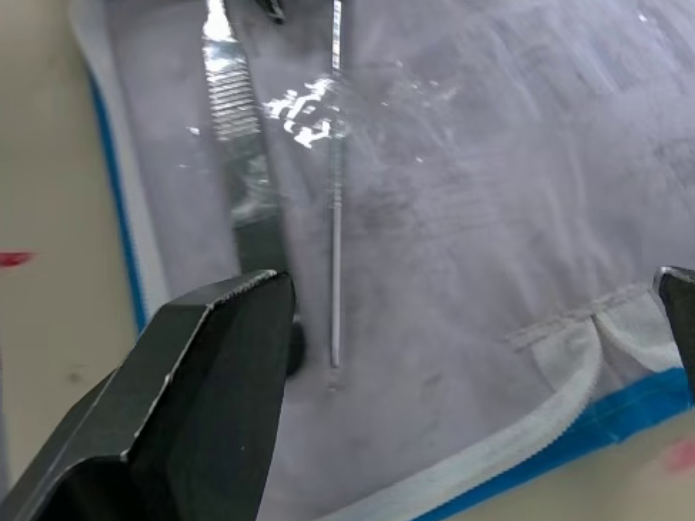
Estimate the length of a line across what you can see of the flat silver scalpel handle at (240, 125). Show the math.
True size ≈ 1.2 cm
Edges: (212, 131), (261, 122)
Apparent size = √((261 - 212)² + (131 - 122)²) = 50 px
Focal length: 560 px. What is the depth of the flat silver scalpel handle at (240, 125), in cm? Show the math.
Depth = focal length · true size / apparent size = 560 · 1.2 / 50 = 13.4 cm
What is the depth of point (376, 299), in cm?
12.0
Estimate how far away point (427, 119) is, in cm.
13.9
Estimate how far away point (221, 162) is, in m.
0.134
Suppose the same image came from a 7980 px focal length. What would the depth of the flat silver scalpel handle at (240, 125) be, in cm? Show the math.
Depth = focal length · true size / apparent size = 7980 · 1.2 / 50 = 191.5 cm
